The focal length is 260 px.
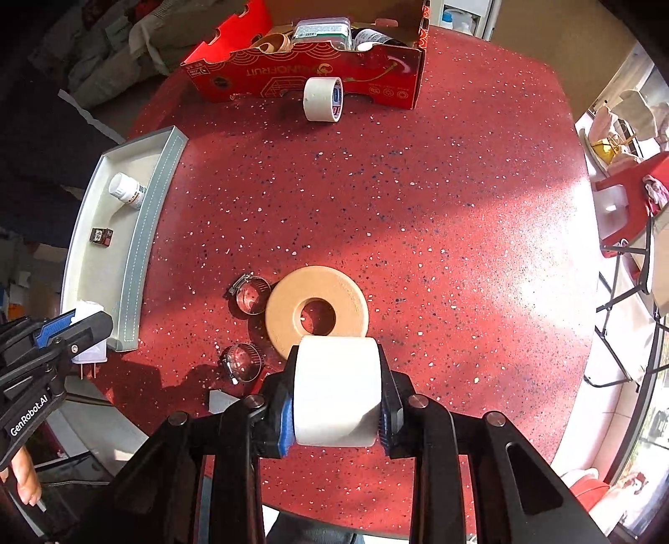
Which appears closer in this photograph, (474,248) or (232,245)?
(474,248)

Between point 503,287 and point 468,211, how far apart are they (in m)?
0.078

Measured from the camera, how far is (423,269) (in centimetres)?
21.5

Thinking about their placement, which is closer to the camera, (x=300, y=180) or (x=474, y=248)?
(x=474, y=248)

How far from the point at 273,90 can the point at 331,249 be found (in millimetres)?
223

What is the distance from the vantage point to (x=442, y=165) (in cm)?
22.4

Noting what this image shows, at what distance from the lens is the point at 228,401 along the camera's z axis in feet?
0.695

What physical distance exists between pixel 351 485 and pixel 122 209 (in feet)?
1.487

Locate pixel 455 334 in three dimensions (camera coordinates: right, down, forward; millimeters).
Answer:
(103, 42, 204)

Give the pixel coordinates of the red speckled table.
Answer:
(418, 201)

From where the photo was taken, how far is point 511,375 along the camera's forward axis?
0.191 metres

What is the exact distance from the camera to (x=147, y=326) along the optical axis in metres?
0.244

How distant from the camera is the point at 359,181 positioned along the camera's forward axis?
23.2cm

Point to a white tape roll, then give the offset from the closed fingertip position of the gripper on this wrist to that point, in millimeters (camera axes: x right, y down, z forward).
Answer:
[323,99], offset (-14, -216, 73)

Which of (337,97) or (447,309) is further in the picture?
(337,97)

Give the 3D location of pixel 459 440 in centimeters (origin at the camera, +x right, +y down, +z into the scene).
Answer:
(3.8, 4.8, 6.3)

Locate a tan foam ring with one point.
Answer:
(317, 312)

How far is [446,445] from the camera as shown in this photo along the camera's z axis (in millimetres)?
54

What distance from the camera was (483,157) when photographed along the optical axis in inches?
8.64

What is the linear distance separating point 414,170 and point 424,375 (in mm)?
191
